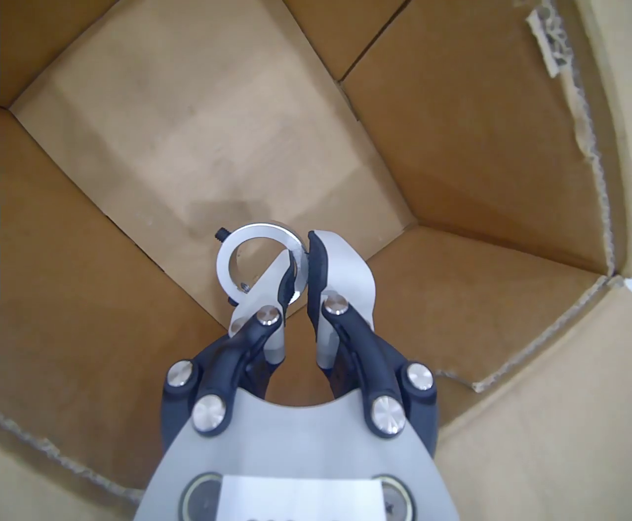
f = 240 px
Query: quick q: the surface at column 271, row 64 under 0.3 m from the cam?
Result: yes
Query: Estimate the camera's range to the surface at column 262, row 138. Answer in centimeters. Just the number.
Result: 19
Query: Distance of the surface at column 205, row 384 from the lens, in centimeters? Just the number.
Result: 6
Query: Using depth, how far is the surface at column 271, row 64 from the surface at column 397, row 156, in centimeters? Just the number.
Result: 12
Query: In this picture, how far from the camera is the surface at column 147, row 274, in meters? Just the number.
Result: 0.19
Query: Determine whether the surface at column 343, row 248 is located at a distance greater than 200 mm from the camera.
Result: no
